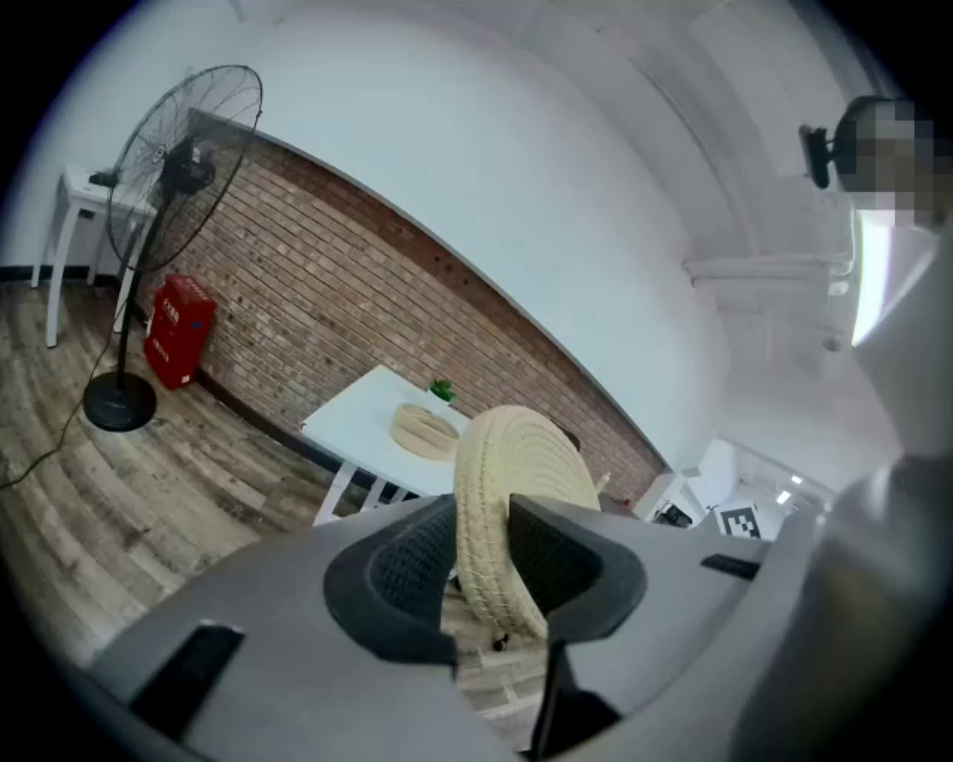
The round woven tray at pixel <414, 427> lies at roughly 22.8 inches from the camera.
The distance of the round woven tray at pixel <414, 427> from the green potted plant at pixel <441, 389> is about 13.9 inches.
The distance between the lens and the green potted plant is 36.1 inches.
